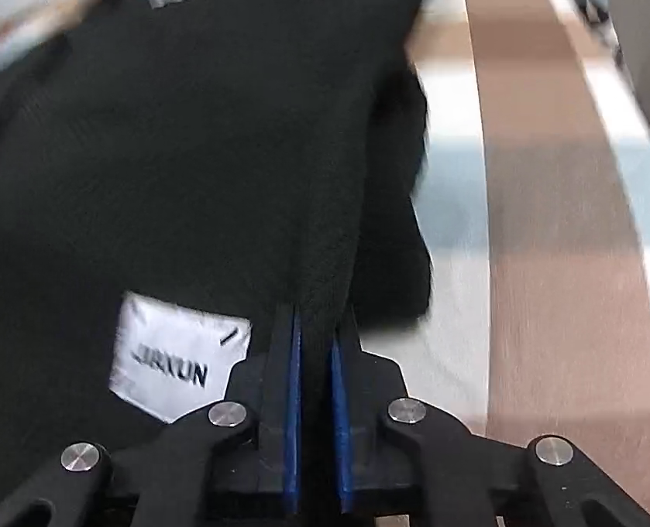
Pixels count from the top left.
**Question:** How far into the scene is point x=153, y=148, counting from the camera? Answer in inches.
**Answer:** About 8.9 in

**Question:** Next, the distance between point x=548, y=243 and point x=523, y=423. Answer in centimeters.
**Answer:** About 7.2 cm

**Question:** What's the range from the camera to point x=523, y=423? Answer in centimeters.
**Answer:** About 14.0 cm

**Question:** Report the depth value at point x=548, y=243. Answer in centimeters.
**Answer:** About 17.3 cm

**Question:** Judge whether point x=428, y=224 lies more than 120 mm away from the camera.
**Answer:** Yes

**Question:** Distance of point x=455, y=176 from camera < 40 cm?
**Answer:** Yes

